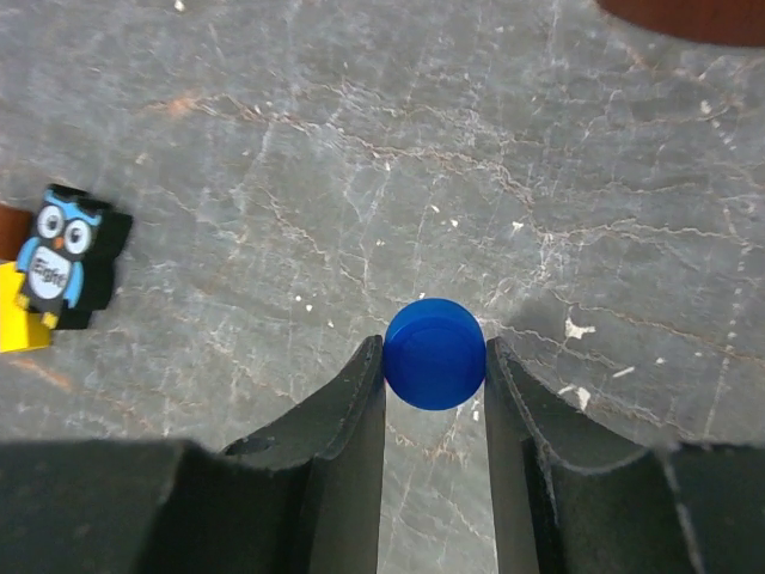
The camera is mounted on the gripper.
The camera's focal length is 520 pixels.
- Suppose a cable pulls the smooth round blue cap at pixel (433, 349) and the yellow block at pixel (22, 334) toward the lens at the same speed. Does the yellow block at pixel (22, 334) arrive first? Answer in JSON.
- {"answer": "no"}
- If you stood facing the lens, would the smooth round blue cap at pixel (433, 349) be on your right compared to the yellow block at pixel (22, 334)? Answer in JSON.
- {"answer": "no"}
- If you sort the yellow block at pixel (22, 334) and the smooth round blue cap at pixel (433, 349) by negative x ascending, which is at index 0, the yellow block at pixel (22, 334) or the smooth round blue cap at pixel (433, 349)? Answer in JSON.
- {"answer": "the smooth round blue cap"}
